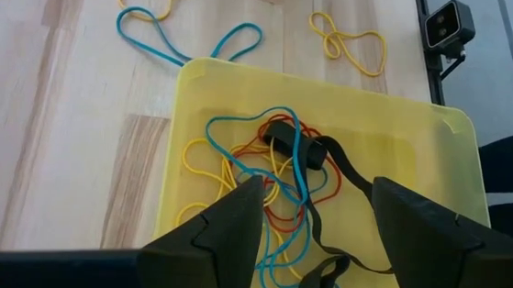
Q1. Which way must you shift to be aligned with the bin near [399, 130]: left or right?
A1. Right

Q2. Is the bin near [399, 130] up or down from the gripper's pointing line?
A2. Down

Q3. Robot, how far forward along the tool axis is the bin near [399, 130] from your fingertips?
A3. 20.6 centimeters

